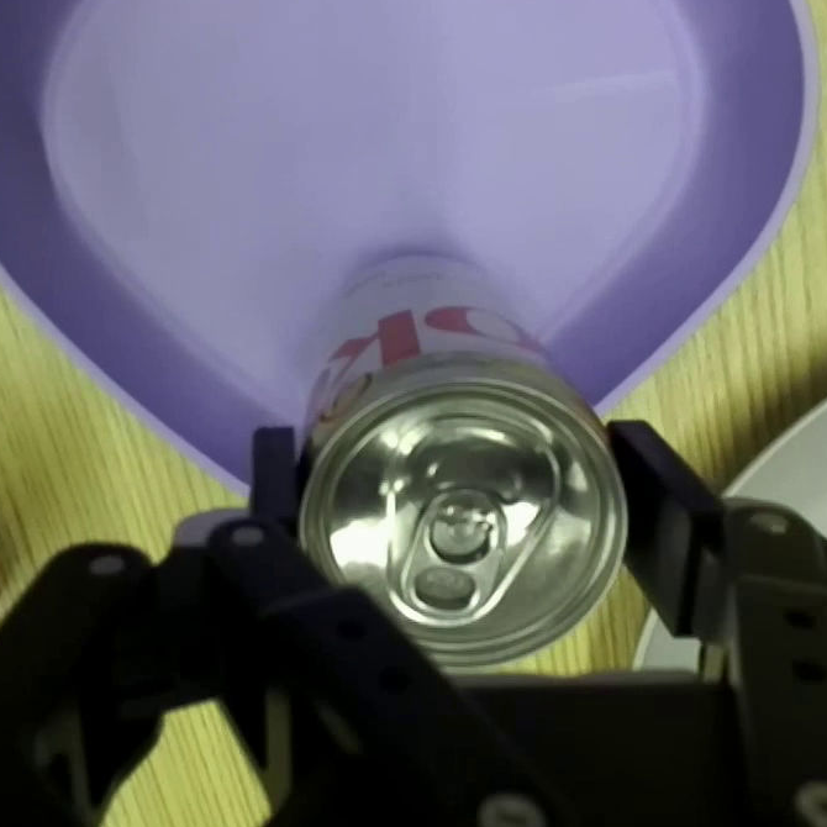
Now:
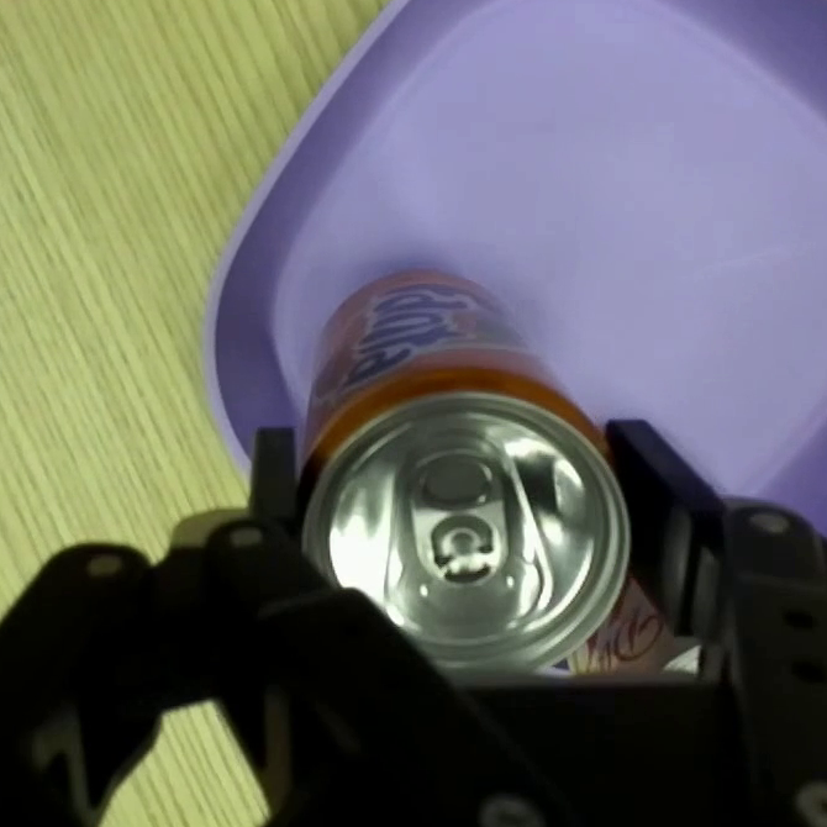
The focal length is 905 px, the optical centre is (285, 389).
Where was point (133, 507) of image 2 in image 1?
out of view
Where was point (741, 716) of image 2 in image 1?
on the gripper
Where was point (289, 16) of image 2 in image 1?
out of view
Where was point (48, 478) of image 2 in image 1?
out of view
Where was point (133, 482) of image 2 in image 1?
out of view
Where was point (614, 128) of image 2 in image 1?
out of view
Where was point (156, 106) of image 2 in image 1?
out of view
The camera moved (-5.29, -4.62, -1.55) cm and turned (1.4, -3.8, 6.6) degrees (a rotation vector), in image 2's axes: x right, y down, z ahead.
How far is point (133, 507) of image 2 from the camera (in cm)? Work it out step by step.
In image 1: out of view, so can't triangulate
Depth by eye ≈ 29.2 cm
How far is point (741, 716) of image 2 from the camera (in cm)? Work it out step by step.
In image 1: it moves with the camera, so can't triangulate
Depth by eye ≈ 8.4 cm
